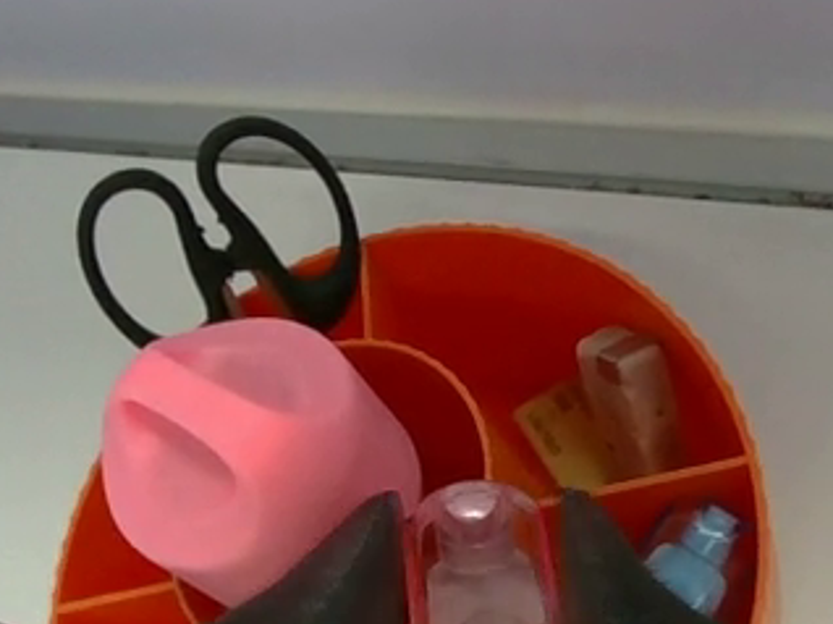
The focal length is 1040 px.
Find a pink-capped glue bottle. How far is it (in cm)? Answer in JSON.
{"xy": [250, 439], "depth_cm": 14.4}
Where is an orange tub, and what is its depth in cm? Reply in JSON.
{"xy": [464, 326], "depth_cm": 25.7}
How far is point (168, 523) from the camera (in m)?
0.149
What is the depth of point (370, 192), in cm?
38.2
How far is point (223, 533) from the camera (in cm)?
14.6
